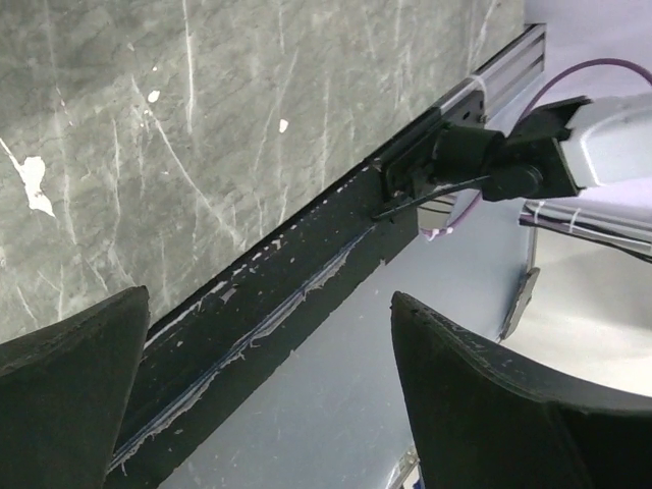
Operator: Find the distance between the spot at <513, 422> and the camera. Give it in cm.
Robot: Depth: 7.1 cm.
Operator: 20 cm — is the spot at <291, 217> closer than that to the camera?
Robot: no
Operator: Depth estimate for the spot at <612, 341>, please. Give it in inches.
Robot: The camera is 41.1 in from the spot at <612, 341>.
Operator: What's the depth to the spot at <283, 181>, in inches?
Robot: Approximately 13.8 in.
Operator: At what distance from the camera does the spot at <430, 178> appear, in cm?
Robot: 49.2 cm or so.
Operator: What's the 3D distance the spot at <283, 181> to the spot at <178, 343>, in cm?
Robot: Estimated: 14.8 cm.
